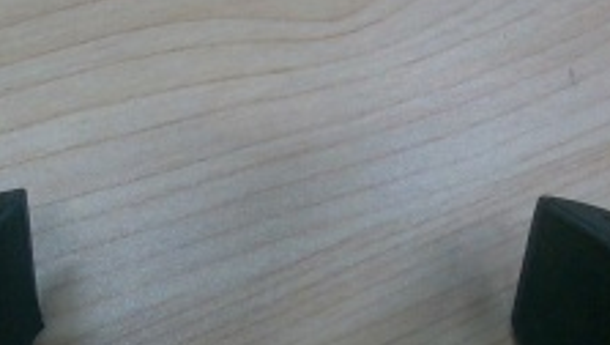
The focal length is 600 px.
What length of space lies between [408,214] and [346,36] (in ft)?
0.142

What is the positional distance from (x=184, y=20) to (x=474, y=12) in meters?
0.065

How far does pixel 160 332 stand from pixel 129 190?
28mm

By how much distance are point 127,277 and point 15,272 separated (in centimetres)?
2.5

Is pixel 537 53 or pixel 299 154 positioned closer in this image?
pixel 299 154

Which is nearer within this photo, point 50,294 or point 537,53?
point 50,294

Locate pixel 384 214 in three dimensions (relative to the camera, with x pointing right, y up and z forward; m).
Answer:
(0.014, -0.008, 0.113)

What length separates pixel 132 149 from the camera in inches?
4.45

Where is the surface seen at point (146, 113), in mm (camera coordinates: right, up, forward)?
(-32, 12, 118)

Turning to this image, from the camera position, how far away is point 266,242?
0.107 metres

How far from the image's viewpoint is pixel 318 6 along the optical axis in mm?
137

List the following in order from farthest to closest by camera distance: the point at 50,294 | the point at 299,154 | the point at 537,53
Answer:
1. the point at 537,53
2. the point at 299,154
3. the point at 50,294

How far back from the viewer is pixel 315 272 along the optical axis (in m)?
0.105

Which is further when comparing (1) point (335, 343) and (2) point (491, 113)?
(2) point (491, 113)

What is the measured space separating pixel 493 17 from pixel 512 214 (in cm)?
4.9

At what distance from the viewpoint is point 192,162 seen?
11.3 cm

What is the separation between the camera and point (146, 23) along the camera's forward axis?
12.9 cm

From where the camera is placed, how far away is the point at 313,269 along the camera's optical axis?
106 mm

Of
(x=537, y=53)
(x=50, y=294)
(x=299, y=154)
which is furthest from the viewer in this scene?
(x=537, y=53)

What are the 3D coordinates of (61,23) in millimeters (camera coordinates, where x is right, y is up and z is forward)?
(-54, 33, 127)

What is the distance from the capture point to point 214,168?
0.113 meters

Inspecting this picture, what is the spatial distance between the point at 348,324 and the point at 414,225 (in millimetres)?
23

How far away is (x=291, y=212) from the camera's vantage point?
0.363 feet
